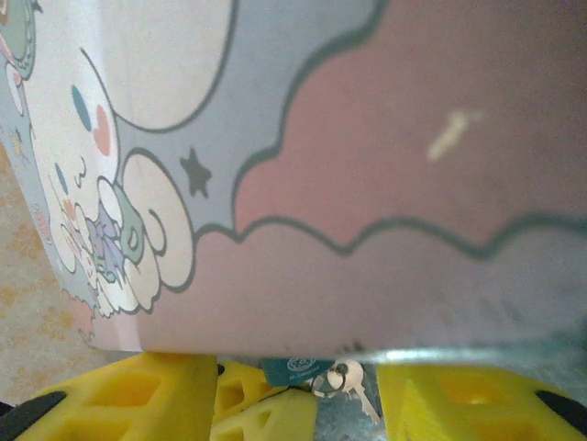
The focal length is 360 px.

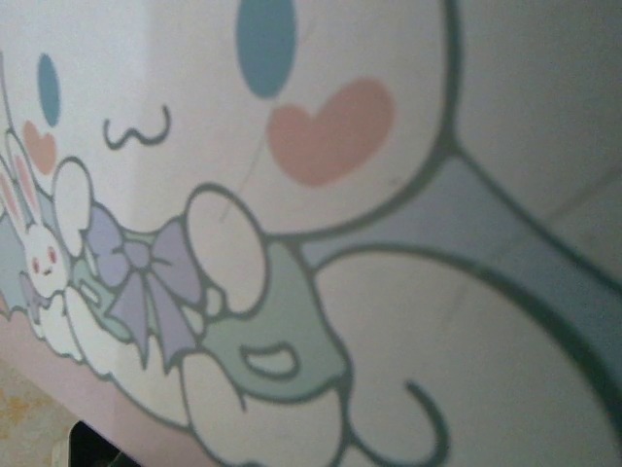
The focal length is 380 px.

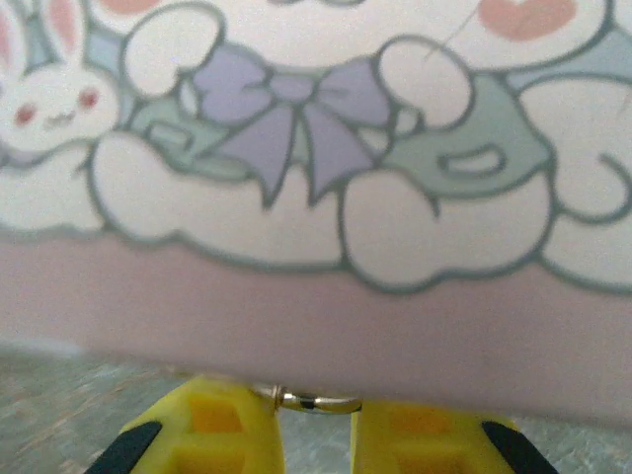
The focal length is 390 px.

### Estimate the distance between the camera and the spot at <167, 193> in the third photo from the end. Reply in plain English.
I'd estimate 6.1 cm.

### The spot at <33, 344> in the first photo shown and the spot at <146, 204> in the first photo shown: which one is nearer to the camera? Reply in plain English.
Pretty sure it's the spot at <146, 204> in the first photo shown.

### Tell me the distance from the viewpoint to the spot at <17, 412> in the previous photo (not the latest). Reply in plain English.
47.3 cm.

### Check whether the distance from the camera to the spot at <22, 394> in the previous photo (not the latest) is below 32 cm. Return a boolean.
False

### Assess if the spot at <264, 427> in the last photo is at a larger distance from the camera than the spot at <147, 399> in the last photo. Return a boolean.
False

